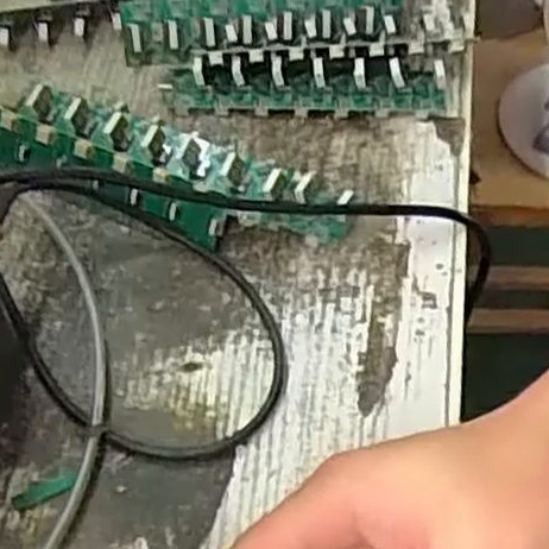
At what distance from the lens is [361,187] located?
0.42 m

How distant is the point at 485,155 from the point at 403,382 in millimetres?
518

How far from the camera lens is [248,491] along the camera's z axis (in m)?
0.34

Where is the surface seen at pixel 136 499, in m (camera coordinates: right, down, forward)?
(-0.053, 0.087, 0.330)

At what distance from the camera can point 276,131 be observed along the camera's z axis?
0.44 m

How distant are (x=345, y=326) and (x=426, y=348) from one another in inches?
1.39

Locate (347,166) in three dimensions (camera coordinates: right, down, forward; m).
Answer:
(0.034, -0.050, 0.429)

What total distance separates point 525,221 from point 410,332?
50.7cm

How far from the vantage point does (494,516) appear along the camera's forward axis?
25.4 cm

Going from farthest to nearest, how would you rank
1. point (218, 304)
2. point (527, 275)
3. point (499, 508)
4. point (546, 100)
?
1. point (527, 275)
2. point (546, 100)
3. point (218, 304)
4. point (499, 508)

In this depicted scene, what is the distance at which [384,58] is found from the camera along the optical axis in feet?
1.46

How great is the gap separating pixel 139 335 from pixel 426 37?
0.698ft

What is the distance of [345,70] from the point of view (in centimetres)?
44.5

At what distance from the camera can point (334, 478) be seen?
0.876 ft

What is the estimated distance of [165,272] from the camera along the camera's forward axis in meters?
0.39

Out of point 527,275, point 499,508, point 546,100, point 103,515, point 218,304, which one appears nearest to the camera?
point 499,508

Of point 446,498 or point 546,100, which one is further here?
point 546,100

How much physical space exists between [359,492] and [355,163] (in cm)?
20.6

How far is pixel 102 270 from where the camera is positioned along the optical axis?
39.0 cm

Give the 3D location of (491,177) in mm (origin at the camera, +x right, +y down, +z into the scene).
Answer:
(198, -87, 829)

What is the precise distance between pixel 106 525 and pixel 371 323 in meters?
0.14

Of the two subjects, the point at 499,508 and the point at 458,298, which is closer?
the point at 499,508
